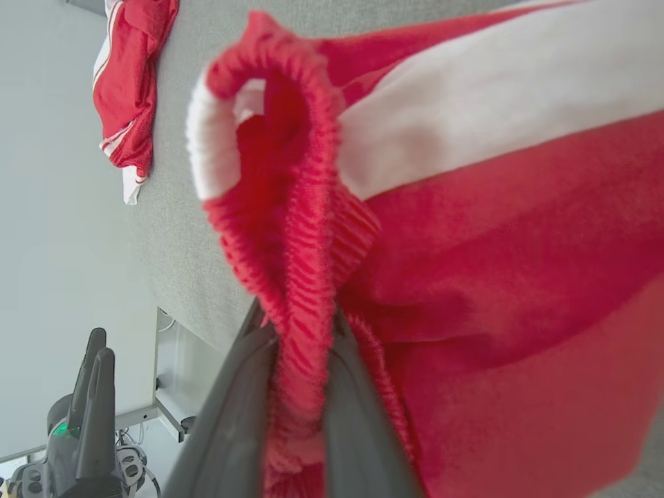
**Say how much deeper the surface at (113, 291) sits than the surface at (10, 229). Give it in meters. Just the number.**
0.204

**Where along the depth axis is the surface at (90, 19), counting from the camera in meters? Just the number.**
0.734

**depth of the surface at (198, 265)
Give it in meters. Just the number.**
0.305

**If you measured straight from the surface at (90, 19) to the surface at (39, 261) with a ruler, what would you get in meters? Just the number.**
0.595

